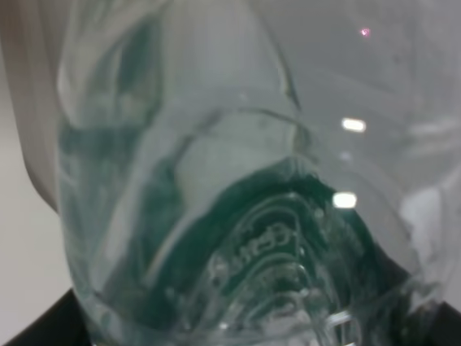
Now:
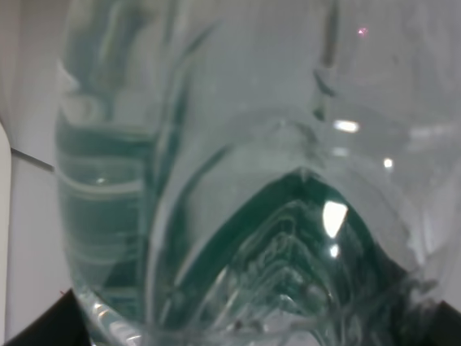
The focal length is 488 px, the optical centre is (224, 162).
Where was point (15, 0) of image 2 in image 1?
[51, 98]
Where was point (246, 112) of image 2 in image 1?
[272, 148]
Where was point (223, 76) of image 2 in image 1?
[243, 119]
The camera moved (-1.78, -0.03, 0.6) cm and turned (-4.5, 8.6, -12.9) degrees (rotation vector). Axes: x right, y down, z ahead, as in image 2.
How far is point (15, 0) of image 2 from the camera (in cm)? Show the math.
Same point in image 1: (51, 98)
Lens distortion: small
With the camera's turn undone = (51, 98) rotated by (4.5, -8.6, 12.9) degrees = (-15, 4)
Parallax in x = -15 - 15 = -30 px
Pixels from centre = -15 - 224 = -239 px
Depth = (focal length * move right - pixels from centre * move ahead) / parallax = (488 * (-1.78) - (-239) * 0.6) / (-30) = (-868.64 - (-143.4)) / (-30) = -725.24 / (-30) = 24.2 cm
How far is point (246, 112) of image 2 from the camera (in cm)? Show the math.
Same point in image 1: (272, 148)
Lens distortion: small
With the camera's turn undone = (272, 148) rotated by (4.5, -8.6, 12.9) degrees = (205, 113)
Parallax in x = 205 - 246 = -41 px
Pixels from centre = 205 - 224 = -19 px
Depth = (focal length * move right - pixels from centre * move ahead) / parallax = (488 * (-1.78) - (-19) * 0.6) / (-41) = (-868.64 - (-11.4)) / (-41) = -857.24 / (-41) = 20.9 cm
